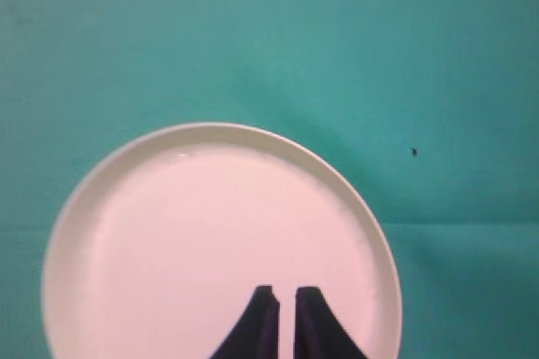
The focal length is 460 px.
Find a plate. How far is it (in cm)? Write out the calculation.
Position in the image: (198, 213)
Opposite edges: (43, 272), (396, 272)
Span in the image = 396 − 43 = 353 px
True span ≈ 19.1 cm
Distance from the camera = focal length × true span ÷ span in the image = 460 × 19.1 ÷ 353 = 24.9 cm
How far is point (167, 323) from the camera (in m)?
0.266
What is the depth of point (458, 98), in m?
0.245
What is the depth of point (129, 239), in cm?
26.6
